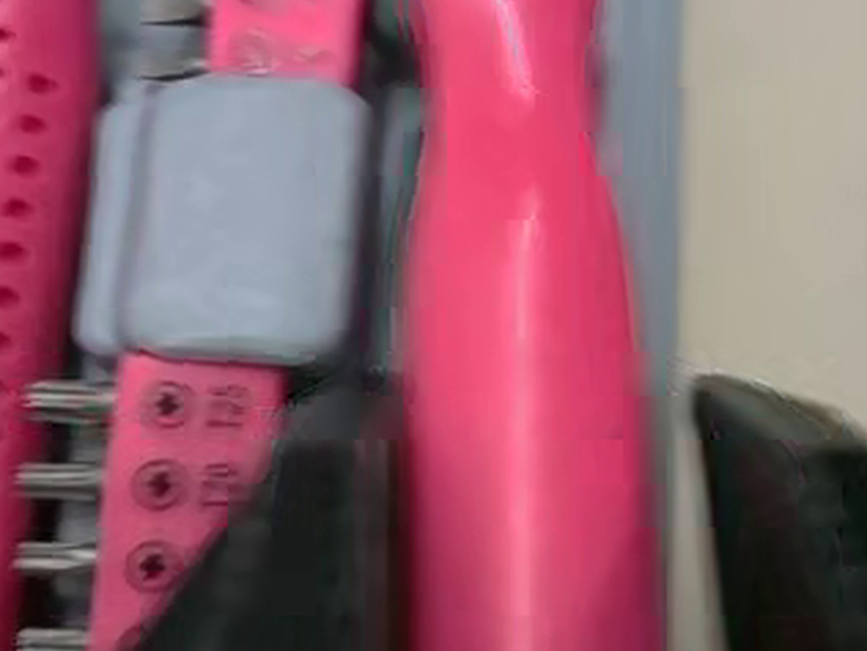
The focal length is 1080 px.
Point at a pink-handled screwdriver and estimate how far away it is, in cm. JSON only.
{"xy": [533, 641], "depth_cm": 7.9}
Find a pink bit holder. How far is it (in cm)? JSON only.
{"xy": [262, 61], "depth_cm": 10.8}
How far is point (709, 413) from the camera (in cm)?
9.7
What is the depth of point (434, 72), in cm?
10.2
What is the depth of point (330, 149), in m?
0.106
